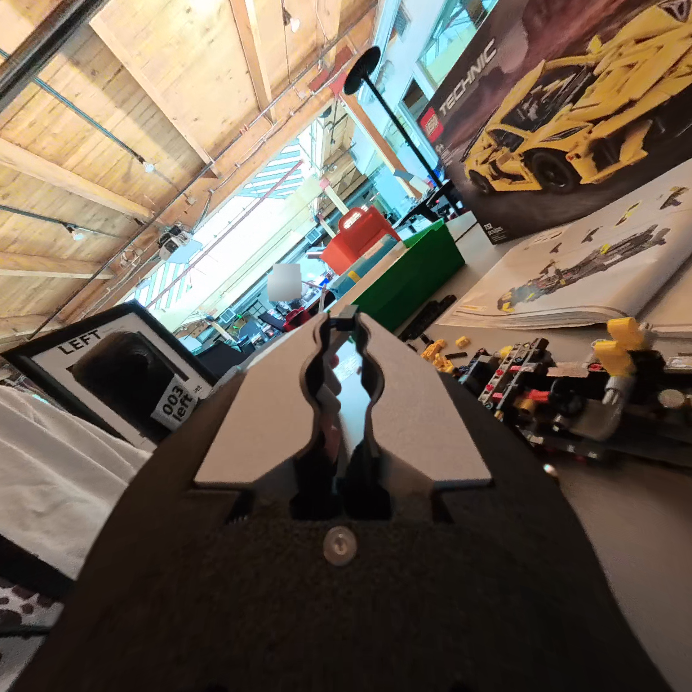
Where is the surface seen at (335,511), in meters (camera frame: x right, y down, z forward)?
(-0.009, 0.139, 0.244)

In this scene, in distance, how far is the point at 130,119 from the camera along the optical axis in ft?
10.298

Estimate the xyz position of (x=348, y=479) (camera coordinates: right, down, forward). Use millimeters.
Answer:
(2, 123, 267)

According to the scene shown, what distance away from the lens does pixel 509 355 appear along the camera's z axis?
0.783 ft

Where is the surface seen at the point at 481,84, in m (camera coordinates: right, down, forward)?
(0.175, -0.337, 0.374)

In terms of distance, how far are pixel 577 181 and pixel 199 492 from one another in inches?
19.76

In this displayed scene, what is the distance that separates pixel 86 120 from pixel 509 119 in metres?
4.099

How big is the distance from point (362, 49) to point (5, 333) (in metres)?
6.671

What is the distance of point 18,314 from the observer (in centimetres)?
428.0

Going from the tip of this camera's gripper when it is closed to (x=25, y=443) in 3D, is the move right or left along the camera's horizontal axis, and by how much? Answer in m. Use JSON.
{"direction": "left", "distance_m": 0.294}

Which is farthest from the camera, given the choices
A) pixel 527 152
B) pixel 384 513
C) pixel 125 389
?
pixel 527 152

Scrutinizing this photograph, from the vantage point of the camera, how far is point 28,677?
1.58 inches

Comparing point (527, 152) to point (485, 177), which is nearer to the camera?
point (527, 152)

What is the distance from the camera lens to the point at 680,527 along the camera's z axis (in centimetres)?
12.2

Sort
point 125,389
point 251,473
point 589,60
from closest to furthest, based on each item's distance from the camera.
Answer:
1. point 251,473
2. point 125,389
3. point 589,60

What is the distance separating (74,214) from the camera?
3601mm

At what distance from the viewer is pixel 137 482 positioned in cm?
6.3

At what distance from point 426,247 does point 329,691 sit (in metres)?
0.600

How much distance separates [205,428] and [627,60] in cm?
44.7

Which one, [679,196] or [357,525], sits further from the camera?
[679,196]

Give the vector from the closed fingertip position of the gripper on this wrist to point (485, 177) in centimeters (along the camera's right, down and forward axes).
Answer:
(22.3, -25.4, 31.2)

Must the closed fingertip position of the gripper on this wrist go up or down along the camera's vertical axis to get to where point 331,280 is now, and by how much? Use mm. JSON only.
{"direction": "up", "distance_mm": 956}

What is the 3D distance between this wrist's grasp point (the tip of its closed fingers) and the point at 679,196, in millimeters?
308

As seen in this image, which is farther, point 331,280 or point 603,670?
point 331,280

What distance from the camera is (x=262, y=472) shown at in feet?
0.213

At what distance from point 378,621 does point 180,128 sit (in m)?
4.596

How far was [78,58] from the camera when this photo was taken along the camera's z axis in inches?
93.63
